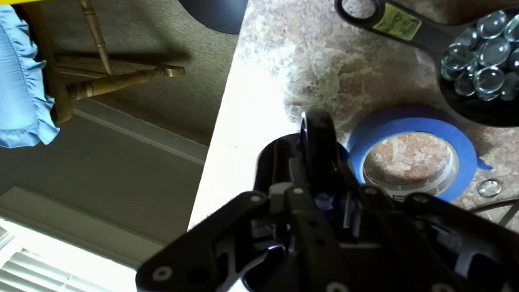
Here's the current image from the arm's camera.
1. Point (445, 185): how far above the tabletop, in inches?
0.9 inches
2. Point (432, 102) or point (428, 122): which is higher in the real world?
point (428, 122)
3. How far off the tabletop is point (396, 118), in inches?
0.9 inches
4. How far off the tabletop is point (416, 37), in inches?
1.5 inches
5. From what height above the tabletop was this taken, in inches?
10.3 inches
